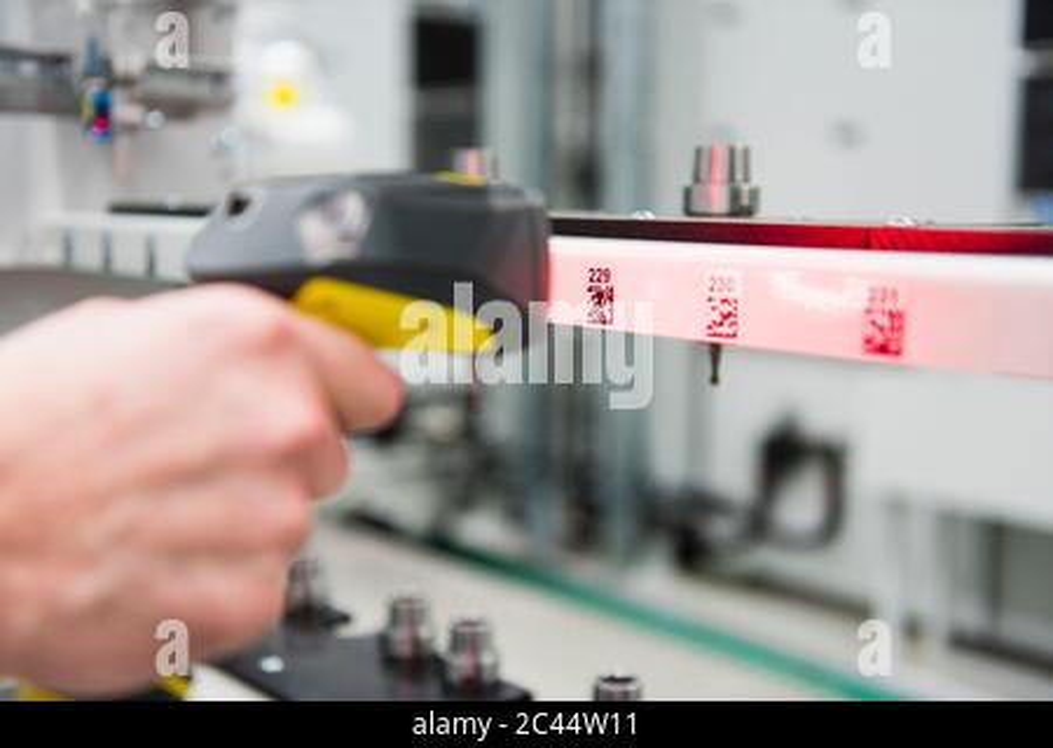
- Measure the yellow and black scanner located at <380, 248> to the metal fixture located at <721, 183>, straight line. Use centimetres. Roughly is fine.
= 22
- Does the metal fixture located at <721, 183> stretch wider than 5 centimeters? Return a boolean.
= False
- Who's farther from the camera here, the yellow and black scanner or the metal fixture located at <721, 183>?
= metal fixture
